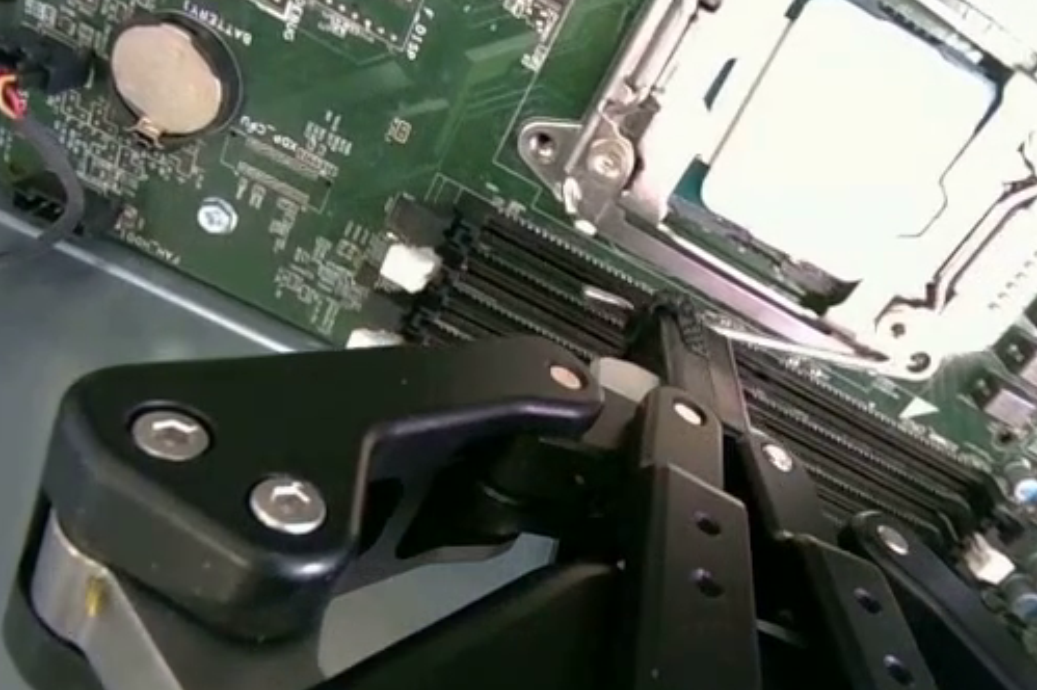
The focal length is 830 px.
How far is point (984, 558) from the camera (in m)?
0.192
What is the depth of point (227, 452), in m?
0.076
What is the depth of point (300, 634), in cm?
7.5
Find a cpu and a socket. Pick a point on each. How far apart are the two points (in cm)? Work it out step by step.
Cpu: pixel (848, 121), depth ≈ 15.0 cm
Socket: pixel (661, 117), depth ≈ 15.2 cm
Offset in the image plane ≈ 3.4 cm
Depth offset = 15.2 - 15.0 = 0.2 cm
Distance = √(offset in the image plane² + depth offset²) = √(3.4² + 0.2²) = 3.4 cm
